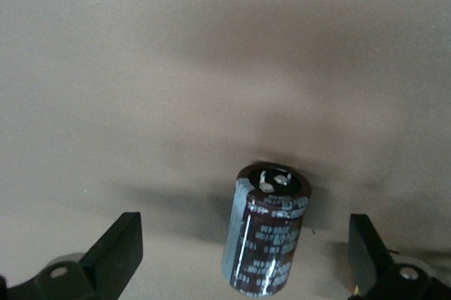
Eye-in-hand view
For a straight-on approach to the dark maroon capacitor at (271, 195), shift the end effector 12 mm to the right and 28 mm up.
